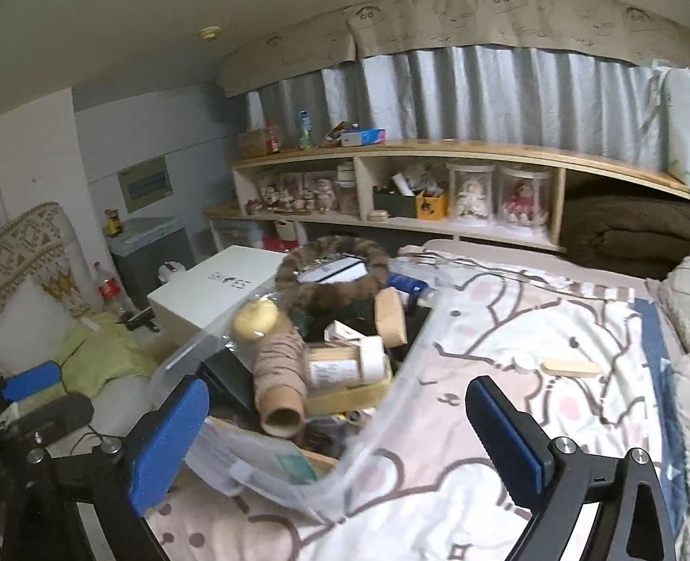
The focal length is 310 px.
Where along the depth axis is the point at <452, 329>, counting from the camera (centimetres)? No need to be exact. Around 62 cm.
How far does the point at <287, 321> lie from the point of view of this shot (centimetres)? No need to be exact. Around 37 cm.
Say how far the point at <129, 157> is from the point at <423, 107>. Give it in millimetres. Around 1767 mm.
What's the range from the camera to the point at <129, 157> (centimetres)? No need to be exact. Around 157 cm.
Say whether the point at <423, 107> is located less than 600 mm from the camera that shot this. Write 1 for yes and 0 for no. 0
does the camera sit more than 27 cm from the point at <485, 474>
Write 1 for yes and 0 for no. 1
